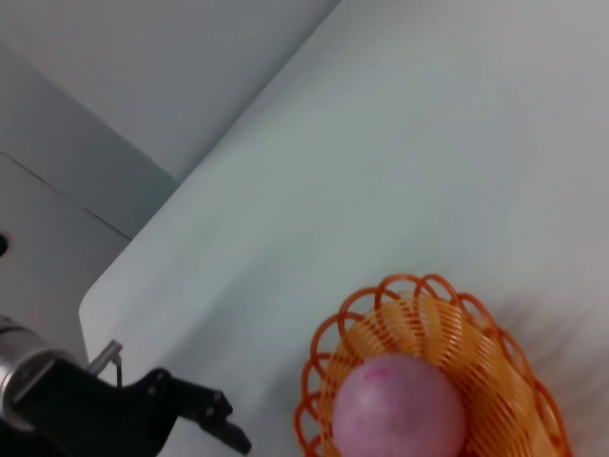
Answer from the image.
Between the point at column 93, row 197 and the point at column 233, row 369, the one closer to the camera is the point at column 233, row 369.
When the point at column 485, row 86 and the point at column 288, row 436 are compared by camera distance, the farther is the point at column 485, row 86.
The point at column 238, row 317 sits 50 centimetres from the camera.
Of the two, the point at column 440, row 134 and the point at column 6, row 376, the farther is the point at column 440, row 134.
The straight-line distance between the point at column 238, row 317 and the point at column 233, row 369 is 5 centimetres.
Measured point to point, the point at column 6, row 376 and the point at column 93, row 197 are 75 centimetres apart.
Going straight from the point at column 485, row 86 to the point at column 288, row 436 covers 30 centimetres.
